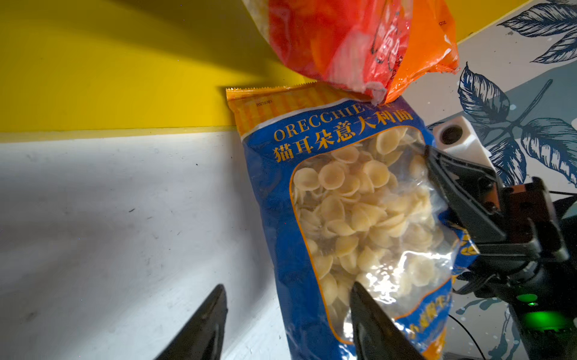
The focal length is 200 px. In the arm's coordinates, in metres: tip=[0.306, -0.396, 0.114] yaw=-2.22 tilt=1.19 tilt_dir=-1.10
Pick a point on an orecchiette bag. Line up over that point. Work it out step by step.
Orecchiette bag: at (351, 204)
Where the gripper would land: (186, 297)
Error right in the image ~ 0.053 m
Error up in the image ~ 0.053 m
Image right, in the arm's axes = (cos(yaw), sin(yaw)) = (cos(-2.22), sin(-2.22)) = (-0.605, -0.797)
Image up, in the arm's axes = (-sin(yaw), cos(yaw)) = (0.797, -0.605)
Move = error right * image right + error up * image up = 0.053 * (-0.605, -0.797) + 0.053 * (0.797, -0.605) = (0.010, -0.074) m
Target = tip + move = (0.306, -0.396) + (0.010, -0.074) = (0.316, -0.470) m
Length of the move = sqrt(0.010**2 + (-0.074)**2) = 0.075 m
Lined up already (within 0.02 m)? 0.075 >= 0.02, so no
